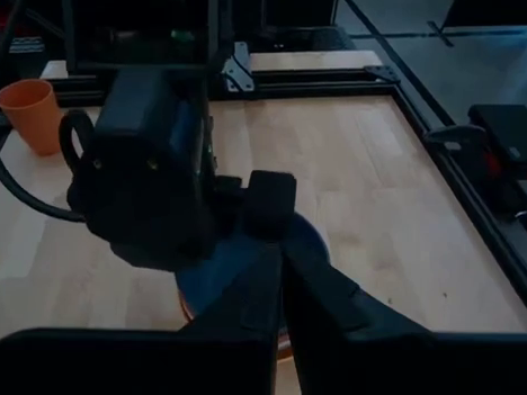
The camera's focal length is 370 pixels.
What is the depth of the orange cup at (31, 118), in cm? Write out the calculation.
Physical size ≈ 7.4 cm
Endpoints: (16, 129), (57, 101)
Apparent size = √((57 - 16)² + (129 - 101)²) = 50 px
Depth = focal length × physical size / apparent size = 370 × 7.4 / 50 = 54.8 cm
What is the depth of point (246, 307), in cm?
6.5
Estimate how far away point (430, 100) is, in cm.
242.9
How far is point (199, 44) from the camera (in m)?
0.189
